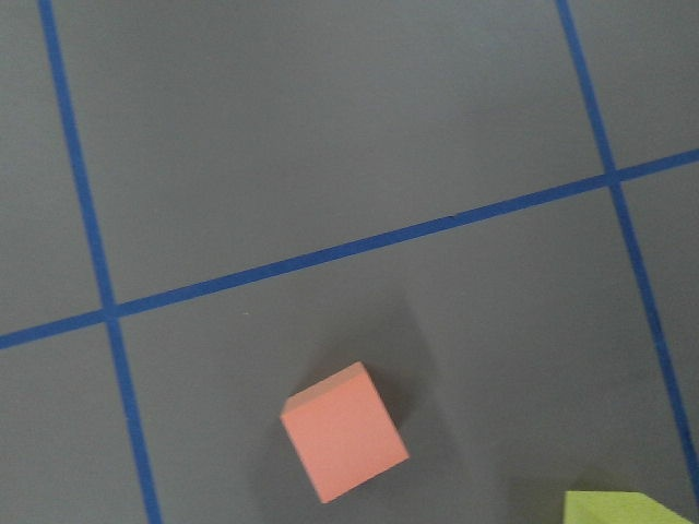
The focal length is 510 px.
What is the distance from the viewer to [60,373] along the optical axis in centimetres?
35.4

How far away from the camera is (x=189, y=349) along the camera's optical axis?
363 millimetres

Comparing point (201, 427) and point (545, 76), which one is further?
point (545, 76)

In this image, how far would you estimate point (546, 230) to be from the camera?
390mm

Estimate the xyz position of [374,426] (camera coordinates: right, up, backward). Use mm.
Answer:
(14, -95, -298)

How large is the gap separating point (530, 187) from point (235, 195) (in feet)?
0.741

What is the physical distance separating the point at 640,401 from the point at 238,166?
354mm

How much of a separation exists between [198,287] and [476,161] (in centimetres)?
23.1

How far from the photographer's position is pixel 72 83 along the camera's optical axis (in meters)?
0.368

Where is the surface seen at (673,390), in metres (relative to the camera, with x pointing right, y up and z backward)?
(0.251, -0.098, -0.391)

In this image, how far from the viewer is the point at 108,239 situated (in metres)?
0.363

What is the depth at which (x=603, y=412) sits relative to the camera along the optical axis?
386 millimetres

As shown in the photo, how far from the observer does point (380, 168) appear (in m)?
0.387

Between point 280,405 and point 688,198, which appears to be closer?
point 280,405

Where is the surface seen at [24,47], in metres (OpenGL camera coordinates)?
(-0.236, 0.157, -0.365)

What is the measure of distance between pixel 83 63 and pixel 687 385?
51.8 centimetres

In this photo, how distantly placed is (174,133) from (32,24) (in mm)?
130

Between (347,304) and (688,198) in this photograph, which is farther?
(688,198)

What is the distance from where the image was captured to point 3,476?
0.347 m

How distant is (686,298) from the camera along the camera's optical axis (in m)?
0.397

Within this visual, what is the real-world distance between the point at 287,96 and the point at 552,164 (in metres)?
0.212
